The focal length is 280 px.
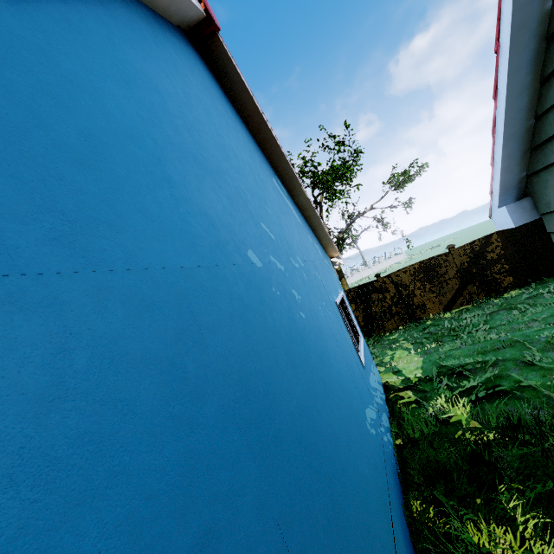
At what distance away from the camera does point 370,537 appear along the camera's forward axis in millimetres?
2211

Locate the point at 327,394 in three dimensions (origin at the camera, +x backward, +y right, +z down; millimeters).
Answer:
(-2674, 489, 1132)

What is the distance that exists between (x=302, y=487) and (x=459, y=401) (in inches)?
229

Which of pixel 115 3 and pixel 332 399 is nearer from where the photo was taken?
pixel 115 3

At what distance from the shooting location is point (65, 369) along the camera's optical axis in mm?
718

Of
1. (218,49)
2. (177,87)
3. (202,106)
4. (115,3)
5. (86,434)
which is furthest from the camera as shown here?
(218,49)

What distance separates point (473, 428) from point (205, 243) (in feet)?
19.4

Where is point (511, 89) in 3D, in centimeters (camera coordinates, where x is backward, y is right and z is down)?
(-273, 231, -185)

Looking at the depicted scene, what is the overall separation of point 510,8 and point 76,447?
3.96 meters

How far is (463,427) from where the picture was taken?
5.09 metres

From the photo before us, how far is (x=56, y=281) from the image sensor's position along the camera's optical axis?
2.58 feet

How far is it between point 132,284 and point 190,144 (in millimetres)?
1432

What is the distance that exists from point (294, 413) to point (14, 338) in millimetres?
1602

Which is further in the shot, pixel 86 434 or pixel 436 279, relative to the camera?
pixel 436 279

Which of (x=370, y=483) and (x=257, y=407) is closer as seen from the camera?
(x=257, y=407)

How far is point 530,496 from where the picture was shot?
3203 mm

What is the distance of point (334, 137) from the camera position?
14695mm

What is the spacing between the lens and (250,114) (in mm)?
4301

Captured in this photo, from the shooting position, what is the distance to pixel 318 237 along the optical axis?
285 inches

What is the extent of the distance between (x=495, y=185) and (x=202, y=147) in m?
3.70

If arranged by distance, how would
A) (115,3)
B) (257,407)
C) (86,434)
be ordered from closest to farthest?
(86,434)
(257,407)
(115,3)

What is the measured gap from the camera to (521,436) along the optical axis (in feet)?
14.2

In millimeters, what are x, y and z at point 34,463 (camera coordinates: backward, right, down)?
(-593, -520, 400)
